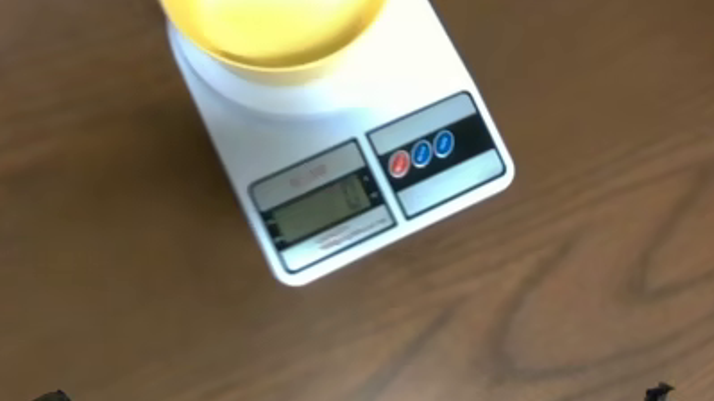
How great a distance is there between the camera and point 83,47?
0.36 metres

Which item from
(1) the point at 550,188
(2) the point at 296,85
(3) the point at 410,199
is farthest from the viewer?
(1) the point at 550,188

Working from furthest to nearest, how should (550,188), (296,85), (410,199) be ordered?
1. (550,188)
2. (410,199)
3. (296,85)

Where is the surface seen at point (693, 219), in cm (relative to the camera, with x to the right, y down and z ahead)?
(20.7, 1.2, 35.3)

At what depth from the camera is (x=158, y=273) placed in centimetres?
33.0

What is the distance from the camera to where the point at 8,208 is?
0.34 meters

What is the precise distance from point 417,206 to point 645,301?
0.484 ft

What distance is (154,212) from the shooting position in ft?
1.11

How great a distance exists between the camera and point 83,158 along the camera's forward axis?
346 millimetres

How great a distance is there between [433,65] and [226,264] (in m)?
0.17

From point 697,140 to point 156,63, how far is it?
0.34 meters

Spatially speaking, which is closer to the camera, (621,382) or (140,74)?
(621,382)

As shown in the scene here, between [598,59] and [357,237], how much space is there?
0.20 meters

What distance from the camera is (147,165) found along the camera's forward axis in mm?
346

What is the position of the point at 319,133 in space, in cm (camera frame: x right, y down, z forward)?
(-2.1, -3.8, 33.2)

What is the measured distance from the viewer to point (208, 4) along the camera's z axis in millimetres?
326

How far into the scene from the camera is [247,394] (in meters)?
0.32

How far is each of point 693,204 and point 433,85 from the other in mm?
178

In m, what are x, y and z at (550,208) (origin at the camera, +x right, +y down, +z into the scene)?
(0.117, 0.005, 0.350)

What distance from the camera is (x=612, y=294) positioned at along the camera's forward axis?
338 mm

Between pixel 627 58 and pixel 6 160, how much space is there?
1.278ft

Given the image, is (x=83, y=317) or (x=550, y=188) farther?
(x=550, y=188)
